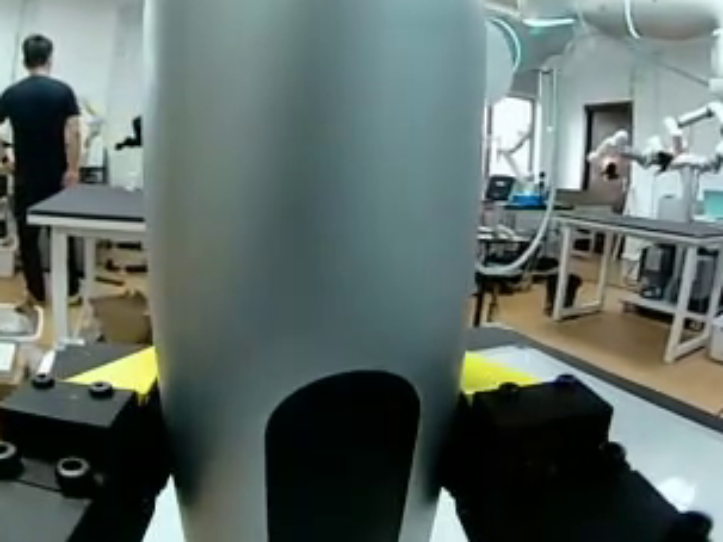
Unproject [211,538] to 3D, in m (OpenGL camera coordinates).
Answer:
(-0.027, -0.055, -0.087)

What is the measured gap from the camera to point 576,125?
5853mm

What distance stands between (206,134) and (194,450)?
0.178 feet

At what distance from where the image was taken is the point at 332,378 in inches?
2.92

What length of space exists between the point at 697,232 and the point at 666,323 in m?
1.02

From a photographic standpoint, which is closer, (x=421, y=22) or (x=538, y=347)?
(x=421, y=22)

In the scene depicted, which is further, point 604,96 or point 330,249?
point 604,96

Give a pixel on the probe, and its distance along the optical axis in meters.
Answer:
(313, 328), 0.072 meters

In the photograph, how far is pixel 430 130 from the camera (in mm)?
70

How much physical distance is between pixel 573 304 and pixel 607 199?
9.641 ft

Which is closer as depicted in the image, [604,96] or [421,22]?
[421,22]

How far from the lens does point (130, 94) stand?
14.159 feet

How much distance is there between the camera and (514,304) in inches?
151.62

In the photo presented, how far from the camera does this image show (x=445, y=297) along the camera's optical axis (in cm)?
8.0

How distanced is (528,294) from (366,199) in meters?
4.37

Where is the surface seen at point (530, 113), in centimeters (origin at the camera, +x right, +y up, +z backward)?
(210.5, 183.5, -570.7)

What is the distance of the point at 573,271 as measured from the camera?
5.00 metres

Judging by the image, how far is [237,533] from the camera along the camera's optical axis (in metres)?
0.08
